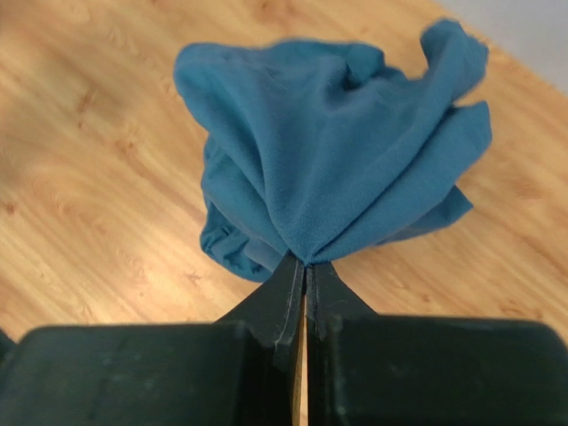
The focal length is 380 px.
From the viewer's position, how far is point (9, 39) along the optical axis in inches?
21.79

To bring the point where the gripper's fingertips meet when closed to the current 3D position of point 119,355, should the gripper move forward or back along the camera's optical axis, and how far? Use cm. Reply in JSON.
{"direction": "back", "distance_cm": 11.6}

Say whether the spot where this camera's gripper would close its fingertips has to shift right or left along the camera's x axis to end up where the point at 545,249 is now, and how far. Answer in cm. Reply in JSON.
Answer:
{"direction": "right", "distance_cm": 32.5}

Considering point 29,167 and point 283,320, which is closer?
point 283,320

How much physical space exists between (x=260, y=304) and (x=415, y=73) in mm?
500

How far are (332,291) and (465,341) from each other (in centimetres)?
6.5

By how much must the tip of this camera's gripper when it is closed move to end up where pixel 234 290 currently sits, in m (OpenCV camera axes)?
(-0.069, 0.081, 0.336)

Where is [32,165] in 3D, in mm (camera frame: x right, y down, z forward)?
(-336, -63, 526)

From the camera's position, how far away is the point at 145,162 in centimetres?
51.6

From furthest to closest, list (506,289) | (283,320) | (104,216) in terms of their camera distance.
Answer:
(104,216) → (506,289) → (283,320)

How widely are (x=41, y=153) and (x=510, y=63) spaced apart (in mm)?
648

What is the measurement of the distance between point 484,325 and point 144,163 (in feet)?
1.735

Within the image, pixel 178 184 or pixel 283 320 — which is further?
pixel 178 184

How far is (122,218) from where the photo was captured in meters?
0.508

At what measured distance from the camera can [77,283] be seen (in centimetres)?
50.0

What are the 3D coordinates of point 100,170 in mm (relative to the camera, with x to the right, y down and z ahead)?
(-243, -57, 519)

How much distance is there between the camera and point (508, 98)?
1.617 ft

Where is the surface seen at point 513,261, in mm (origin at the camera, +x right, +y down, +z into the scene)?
(291, 61, 465)

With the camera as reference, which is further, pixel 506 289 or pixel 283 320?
pixel 506 289

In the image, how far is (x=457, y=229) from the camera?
0.476 metres

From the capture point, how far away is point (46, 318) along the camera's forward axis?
49.7 centimetres

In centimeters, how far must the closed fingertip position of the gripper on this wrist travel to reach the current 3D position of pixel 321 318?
6.9

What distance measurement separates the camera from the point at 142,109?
526 mm

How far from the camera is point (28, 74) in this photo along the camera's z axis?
545 mm

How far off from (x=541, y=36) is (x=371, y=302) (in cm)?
39.0

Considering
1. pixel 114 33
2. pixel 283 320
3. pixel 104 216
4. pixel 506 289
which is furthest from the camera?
pixel 114 33

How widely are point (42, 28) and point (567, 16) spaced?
676mm
